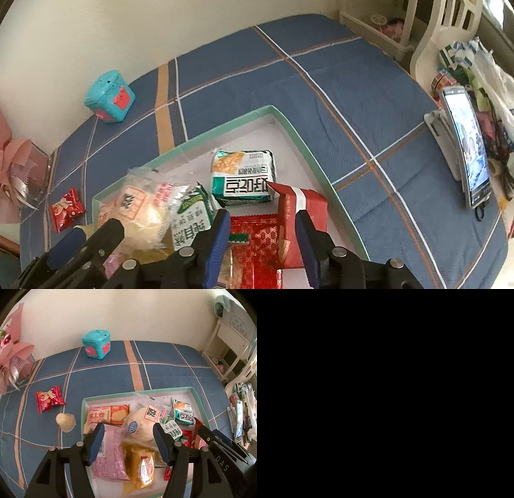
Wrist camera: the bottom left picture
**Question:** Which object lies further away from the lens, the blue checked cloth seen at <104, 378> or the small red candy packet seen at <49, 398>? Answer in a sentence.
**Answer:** The blue checked cloth is the more distant one.

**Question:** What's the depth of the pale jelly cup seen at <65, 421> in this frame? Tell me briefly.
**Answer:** Somewhere near 17.3 cm.

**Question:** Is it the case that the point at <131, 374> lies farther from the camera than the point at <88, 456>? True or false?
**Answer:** true

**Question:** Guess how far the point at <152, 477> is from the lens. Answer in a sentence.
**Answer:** The depth is 11.9 cm.

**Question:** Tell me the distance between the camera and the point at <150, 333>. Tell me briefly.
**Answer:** Maybe 37.6 cm.

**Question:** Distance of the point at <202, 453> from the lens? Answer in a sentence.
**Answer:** It's roughly 5.0 cm from the lens.

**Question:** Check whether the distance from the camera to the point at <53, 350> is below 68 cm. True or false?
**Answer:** true

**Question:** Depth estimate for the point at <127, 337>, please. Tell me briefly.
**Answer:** About 38.0 cm from the camera.

